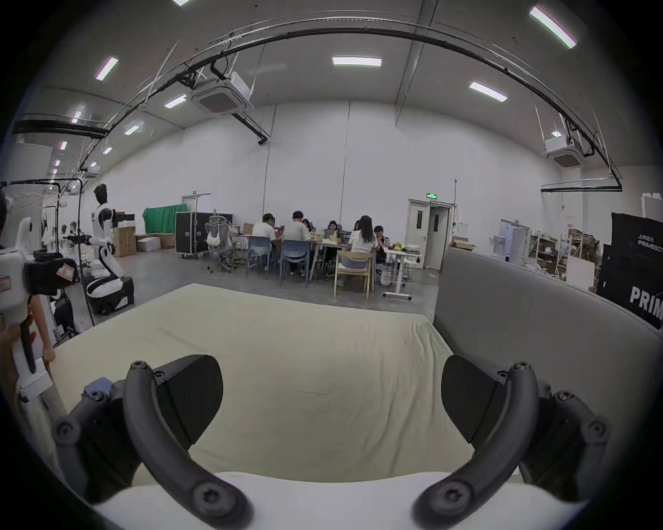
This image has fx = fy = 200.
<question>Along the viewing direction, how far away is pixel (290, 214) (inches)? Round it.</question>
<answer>I'd say 239 inches.</answer>
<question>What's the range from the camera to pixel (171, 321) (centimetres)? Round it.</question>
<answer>86 centimetres, roughly.</answer>
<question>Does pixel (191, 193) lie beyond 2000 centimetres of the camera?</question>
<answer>no</answer>
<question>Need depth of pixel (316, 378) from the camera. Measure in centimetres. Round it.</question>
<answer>It's about 67 centimetres away.</answer>
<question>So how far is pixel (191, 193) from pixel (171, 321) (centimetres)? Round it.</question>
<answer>Around 797 centimetres.</answer>
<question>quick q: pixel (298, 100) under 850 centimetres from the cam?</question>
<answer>yes</answer>
